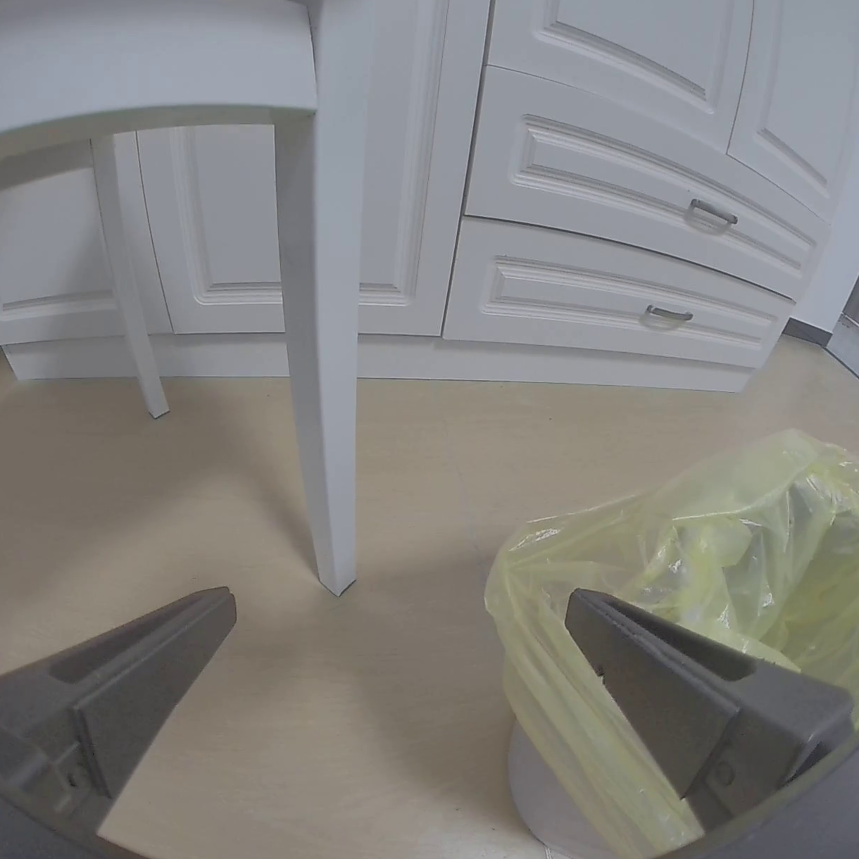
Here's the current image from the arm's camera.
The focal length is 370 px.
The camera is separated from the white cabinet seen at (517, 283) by 19.2 inches.
